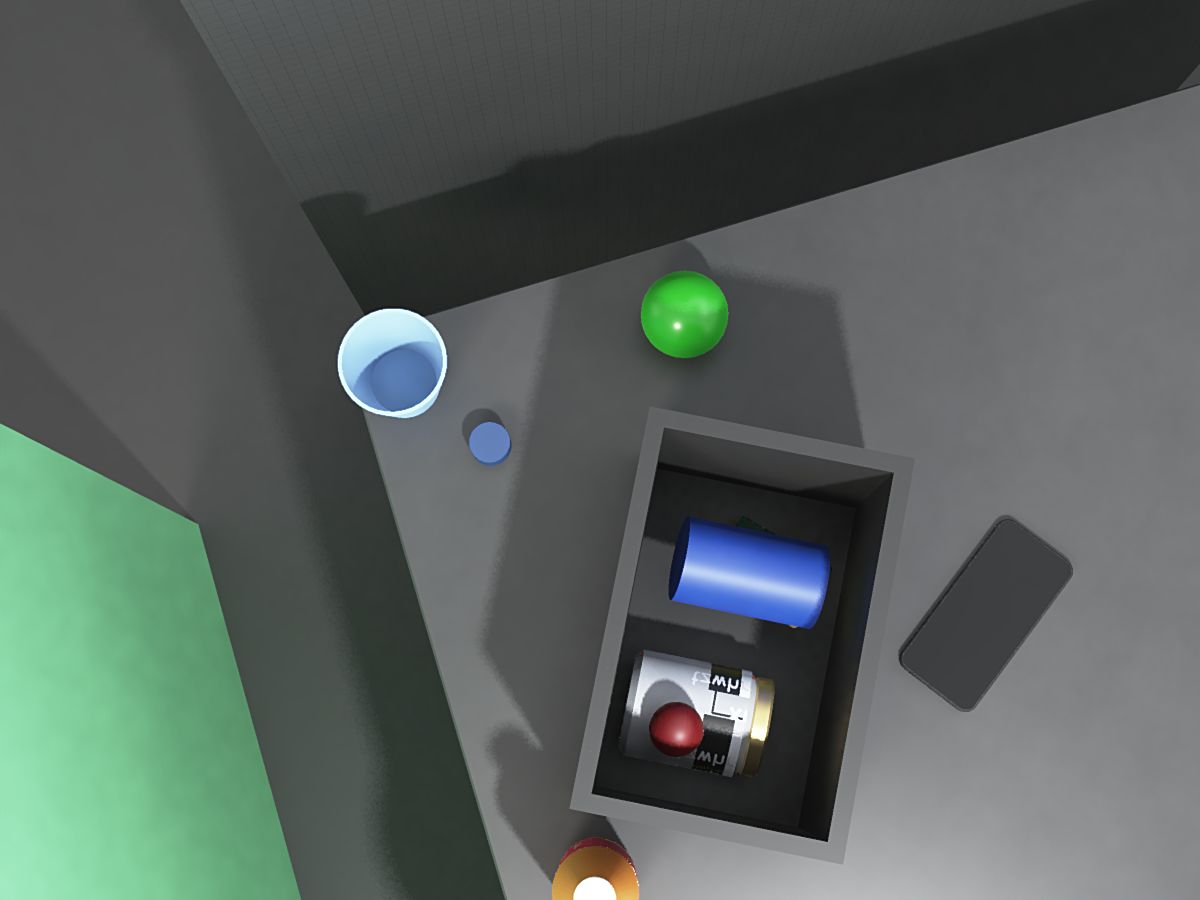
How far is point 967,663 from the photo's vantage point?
156.7cm

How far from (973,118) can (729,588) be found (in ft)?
3.013

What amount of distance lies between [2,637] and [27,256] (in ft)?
3.611

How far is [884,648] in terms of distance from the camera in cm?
157.8

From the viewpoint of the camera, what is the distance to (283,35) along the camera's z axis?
53.45 inches

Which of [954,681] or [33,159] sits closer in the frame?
[954,681]

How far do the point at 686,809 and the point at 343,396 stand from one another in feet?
3.553

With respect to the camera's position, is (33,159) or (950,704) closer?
(950,704)

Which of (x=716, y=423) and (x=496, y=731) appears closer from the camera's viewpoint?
(x=716, y=423)

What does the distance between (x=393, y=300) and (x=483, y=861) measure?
69.6 centimetres

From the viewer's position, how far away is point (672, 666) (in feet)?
4.929

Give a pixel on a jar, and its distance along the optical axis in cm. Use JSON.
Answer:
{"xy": [717, 703], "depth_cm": 148.4}

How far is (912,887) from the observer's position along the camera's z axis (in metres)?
1.548

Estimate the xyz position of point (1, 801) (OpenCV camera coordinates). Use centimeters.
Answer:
(-41.9, 24.6, 130.4)

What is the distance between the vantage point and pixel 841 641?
1.502 m

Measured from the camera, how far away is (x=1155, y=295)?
1.622 metres

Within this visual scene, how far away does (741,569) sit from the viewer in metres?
1.452

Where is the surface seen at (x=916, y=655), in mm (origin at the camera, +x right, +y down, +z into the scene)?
(266, 173, 1568)
